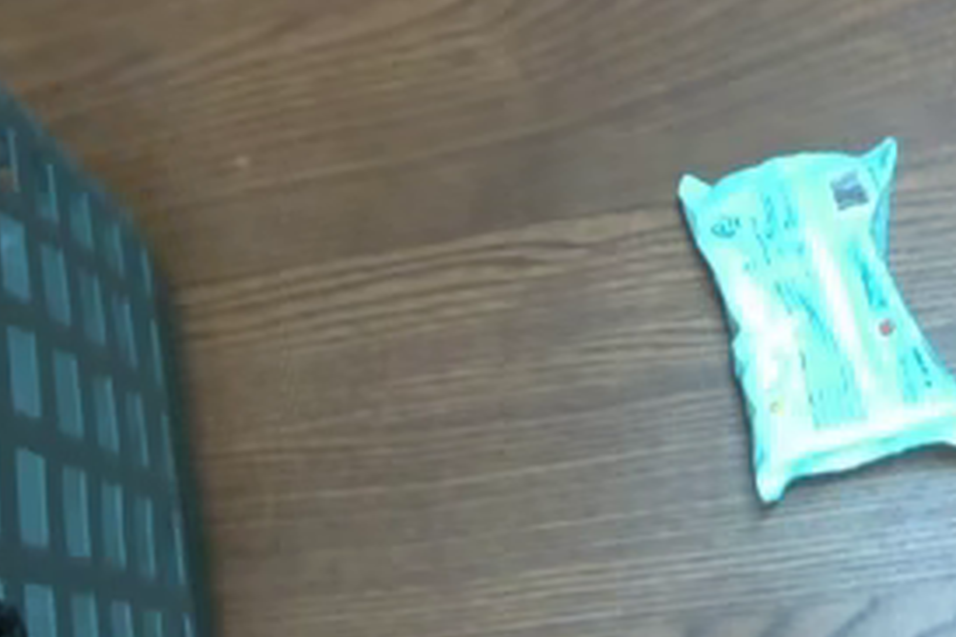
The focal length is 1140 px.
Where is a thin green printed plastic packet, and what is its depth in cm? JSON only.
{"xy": [852, 397], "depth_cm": 39.1}
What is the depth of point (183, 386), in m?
0.461
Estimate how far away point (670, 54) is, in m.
0.478
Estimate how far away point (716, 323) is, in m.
0.436
